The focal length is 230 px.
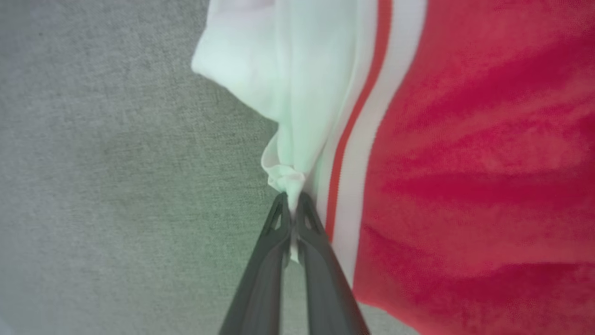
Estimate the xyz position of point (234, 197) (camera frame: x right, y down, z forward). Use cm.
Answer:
(-2.8, 1.6, 10.4)

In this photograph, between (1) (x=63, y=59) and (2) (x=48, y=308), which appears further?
(2) (x=48, y=308)

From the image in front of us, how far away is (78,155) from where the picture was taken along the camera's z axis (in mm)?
112

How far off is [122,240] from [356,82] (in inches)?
5.62

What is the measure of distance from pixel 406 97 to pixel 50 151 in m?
0.17

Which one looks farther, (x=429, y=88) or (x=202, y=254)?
(x=202, y=254)

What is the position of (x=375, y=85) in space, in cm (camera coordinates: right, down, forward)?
(2.9, -2.8, 8.3)

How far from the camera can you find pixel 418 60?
0.08 m

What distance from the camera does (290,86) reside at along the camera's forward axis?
8.3 cm

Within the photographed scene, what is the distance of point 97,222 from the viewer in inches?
4.77

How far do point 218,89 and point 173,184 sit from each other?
0.05 metres

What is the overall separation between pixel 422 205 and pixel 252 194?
7.2 cm

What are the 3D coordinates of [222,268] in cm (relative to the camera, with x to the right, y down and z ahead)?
(-3.8, 5.6, 11.8)

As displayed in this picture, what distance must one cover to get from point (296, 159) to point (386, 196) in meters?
0.04

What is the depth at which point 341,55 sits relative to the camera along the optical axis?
0.08 m

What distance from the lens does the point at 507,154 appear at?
0.08 m

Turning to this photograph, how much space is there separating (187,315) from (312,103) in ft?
0.47

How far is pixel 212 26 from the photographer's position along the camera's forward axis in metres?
0.08

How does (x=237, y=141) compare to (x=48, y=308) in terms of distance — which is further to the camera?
(x=48, y=308)

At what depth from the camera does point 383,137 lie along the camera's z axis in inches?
3.46

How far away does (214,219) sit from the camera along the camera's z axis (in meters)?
0.11
